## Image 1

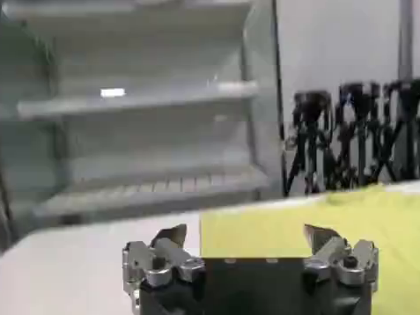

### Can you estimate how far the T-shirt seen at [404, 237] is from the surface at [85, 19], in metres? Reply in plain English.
Looks like 1.21m.

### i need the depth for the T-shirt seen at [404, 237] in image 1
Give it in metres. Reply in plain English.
It's roughly 0.45m from the lens.

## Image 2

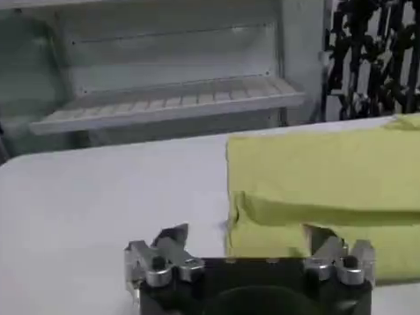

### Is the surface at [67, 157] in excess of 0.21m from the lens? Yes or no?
Yes

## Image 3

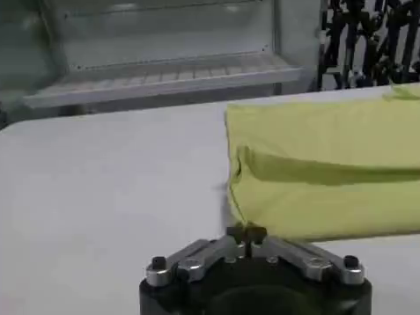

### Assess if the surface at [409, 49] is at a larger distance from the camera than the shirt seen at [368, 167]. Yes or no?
Yes

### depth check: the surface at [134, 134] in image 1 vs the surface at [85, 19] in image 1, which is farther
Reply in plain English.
That's the surface at [134, 134] in image 1.

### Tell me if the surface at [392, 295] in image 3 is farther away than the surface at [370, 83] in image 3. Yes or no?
No

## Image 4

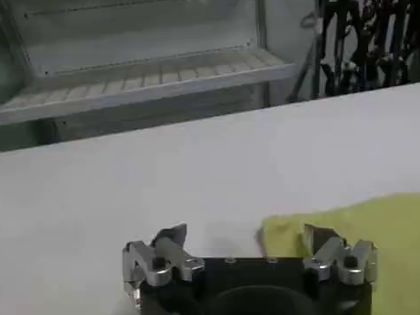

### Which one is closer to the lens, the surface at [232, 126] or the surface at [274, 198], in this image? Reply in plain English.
The surface at [274, 198].

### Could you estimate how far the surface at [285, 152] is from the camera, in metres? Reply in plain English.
Approximately 0.34m.

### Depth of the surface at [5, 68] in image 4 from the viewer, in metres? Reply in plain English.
Somewhere near 1.06m.

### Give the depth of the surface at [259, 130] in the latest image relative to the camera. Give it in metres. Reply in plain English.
I'd estimate 0.41m.

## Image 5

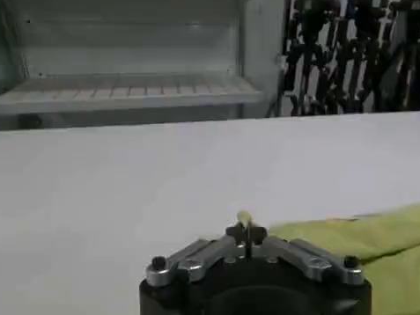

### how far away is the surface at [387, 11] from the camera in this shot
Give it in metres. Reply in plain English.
The depth is 1.38m.

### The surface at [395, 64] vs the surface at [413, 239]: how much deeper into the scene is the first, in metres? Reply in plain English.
Around 1.14m deeper.

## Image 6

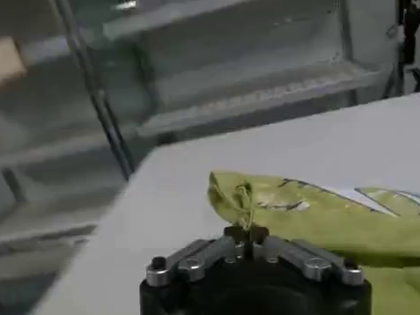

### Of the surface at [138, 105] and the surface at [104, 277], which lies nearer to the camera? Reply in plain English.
The surface at [104, 277].

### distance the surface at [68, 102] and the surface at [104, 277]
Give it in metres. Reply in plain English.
1.41m or so.

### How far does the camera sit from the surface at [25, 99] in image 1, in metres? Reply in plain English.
I'd estimate 1.18m.

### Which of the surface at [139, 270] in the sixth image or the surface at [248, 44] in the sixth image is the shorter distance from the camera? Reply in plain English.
The nearer one is the surface at [139, 270] in the sixth image.

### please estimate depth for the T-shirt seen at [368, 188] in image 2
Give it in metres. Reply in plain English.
0.32m, roughly.

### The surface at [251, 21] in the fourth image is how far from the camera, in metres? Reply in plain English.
Roughly 1.17m.

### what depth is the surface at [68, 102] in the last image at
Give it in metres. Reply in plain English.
Estimated at 1.53m.

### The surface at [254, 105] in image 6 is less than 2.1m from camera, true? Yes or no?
Yes

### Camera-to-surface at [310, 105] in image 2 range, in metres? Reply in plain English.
0.93m or so.

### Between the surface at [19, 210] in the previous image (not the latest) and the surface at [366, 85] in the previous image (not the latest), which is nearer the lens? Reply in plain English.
The surface at [19, 210] in the previous image (not the latest), by the look of it.

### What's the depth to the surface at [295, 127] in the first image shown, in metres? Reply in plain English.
1.43m.

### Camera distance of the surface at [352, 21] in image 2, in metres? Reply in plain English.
1.02m from the camera.

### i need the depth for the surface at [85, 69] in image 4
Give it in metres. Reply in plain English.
It's 1.15m away.

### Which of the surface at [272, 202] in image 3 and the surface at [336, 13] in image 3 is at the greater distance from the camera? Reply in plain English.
the surface at [336, 13] in image 3

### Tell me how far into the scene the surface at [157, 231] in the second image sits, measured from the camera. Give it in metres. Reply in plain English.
Approximately 0.30m.

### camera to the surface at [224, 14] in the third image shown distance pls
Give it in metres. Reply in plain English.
Somewhere near 1.21m.

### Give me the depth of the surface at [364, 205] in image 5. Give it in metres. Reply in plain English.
Approximately 0.33m.

